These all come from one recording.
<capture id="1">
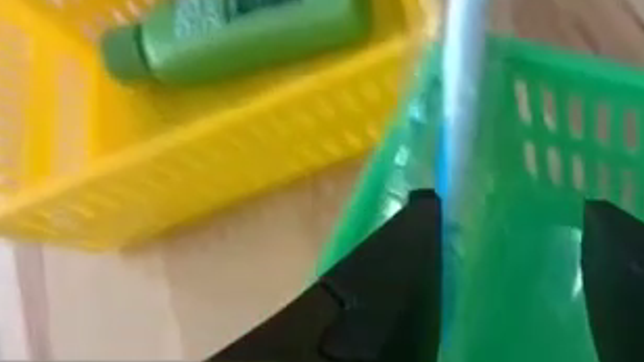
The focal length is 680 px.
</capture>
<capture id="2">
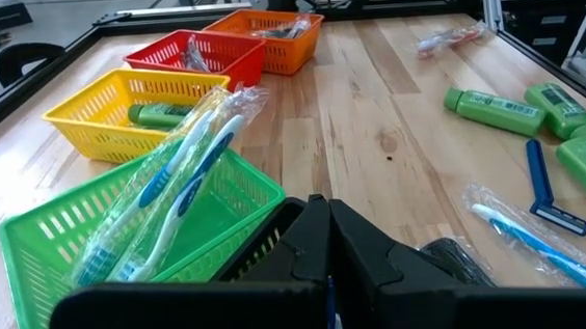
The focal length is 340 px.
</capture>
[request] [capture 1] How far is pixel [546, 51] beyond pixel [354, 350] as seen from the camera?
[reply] Pixel [546, 51] sits 89 millimetres further back.
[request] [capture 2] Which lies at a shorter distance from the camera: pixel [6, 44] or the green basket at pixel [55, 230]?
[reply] Looks like the green basket at pixel [55, 230].
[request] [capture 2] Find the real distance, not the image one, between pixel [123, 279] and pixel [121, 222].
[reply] Just about 42 millimetres.
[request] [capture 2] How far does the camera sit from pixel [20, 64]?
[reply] 535 millimetres or so.
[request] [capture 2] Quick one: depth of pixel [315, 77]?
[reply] 492 millimetres.
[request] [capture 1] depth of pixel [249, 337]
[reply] 68 millimetres.
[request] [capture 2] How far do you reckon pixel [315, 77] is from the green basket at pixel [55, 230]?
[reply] Best guess: 368 millimetres.
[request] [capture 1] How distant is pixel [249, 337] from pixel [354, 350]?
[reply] ~11 millimetres
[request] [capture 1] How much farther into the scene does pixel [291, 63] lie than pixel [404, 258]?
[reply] That's about 169 millimetres.
